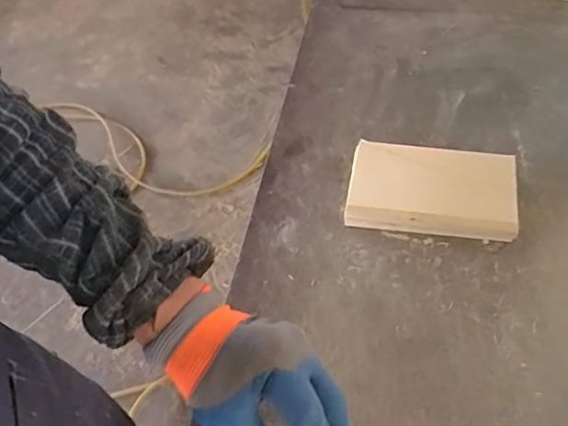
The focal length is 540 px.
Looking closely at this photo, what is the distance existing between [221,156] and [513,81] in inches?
47.42

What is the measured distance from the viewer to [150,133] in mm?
1936

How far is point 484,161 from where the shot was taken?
2.125 ft

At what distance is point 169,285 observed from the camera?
392mm

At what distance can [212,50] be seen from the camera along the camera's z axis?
7.368 ft

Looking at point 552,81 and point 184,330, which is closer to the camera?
point 184,330

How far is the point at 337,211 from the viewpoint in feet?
2.11

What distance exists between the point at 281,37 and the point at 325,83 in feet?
5.51

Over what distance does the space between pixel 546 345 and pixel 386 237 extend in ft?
0.64

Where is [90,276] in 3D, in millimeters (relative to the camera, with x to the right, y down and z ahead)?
(-134, 44, 370)

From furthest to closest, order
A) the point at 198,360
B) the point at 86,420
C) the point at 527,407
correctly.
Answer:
1. the point at 86,420
2. the point at 527,407
3. the point at 198,360

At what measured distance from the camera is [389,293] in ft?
1.86

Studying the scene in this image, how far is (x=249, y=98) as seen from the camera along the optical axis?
204.6 cm

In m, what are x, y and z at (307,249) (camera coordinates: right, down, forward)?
(0.027, 0.041, 0.610)

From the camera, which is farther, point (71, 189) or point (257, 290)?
point (257, 290)

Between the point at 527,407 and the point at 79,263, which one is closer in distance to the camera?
the point at 79,263

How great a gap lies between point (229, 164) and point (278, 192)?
1194mm

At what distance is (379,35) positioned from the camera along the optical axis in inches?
34.04

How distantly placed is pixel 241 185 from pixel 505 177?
1.26 m

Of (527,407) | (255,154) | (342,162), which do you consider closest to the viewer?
(527,407)

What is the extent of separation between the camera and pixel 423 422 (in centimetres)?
48.3

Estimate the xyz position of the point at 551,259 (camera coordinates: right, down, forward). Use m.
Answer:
(0.295, 0.051, 0.590)

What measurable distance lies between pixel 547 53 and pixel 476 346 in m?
0.56
